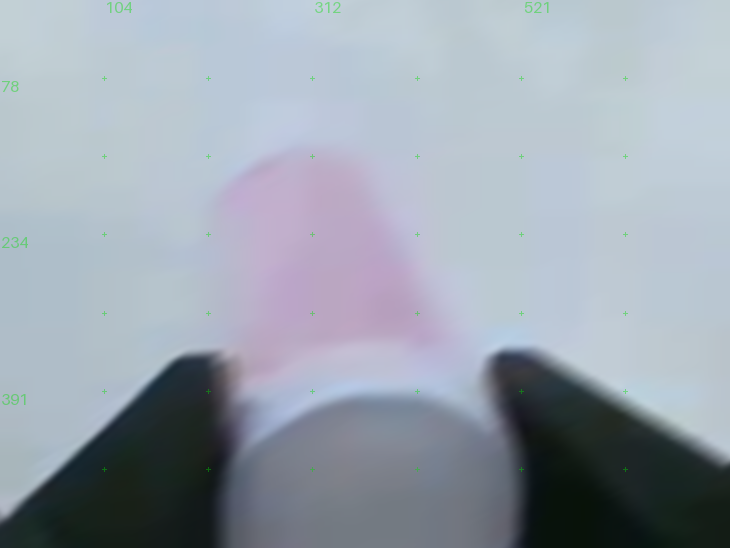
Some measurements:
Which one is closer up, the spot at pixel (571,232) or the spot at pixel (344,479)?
The spot at pixel (344,479) is closer.
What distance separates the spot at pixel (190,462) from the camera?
The depth is 85 mm.
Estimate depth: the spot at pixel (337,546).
The depth is 97 mm.
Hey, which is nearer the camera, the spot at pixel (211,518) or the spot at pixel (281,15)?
The spot at pixel (211,518) is the nearer one.
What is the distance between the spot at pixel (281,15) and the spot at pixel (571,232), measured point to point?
About 56 mm.
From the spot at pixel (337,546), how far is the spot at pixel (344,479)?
They're about 6 mm apart.
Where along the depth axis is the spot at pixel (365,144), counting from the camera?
Depth: 171 mm.
